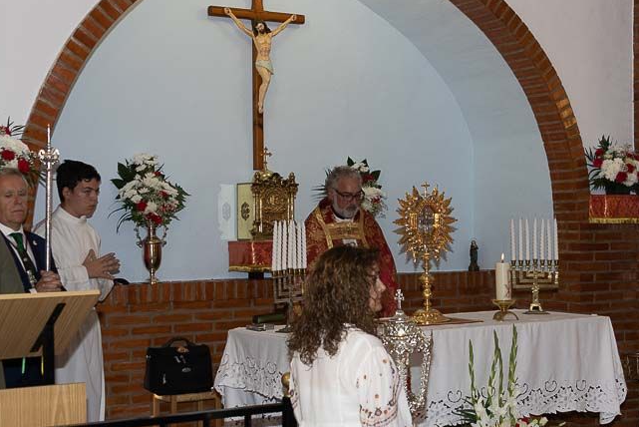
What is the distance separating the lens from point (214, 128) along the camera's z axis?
370 inches

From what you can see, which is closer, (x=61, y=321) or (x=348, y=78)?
(x=61, y=321)

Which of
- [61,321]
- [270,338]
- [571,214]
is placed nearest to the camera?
[61,321]

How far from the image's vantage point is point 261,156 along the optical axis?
30.8ft

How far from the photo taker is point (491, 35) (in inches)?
345

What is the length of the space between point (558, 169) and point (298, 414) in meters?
5.35

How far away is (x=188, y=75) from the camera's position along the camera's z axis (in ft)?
30.6

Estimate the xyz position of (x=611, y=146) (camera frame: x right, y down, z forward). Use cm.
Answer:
(237, -55, 879)

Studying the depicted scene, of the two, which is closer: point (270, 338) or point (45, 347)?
point (45, 347)

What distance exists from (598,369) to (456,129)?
12.1 ft

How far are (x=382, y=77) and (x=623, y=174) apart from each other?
263cm

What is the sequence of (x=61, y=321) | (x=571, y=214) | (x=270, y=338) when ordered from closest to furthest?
(x=61, y=321) → (x=270, y=338) → (x=571, y=214)

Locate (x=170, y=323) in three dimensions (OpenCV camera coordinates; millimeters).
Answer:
(-1040, 775, 7854)

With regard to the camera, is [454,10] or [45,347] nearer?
[45,347]

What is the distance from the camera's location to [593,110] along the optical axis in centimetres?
887

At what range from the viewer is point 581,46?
8.84m

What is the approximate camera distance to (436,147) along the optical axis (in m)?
10.2

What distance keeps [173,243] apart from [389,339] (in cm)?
447

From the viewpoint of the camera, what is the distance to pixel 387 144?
33.5ft

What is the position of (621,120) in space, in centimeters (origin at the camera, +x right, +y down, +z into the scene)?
(252, -78, 903)

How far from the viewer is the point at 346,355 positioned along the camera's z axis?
12.7 feet

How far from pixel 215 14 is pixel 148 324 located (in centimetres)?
288

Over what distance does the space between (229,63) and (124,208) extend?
5.59 ft
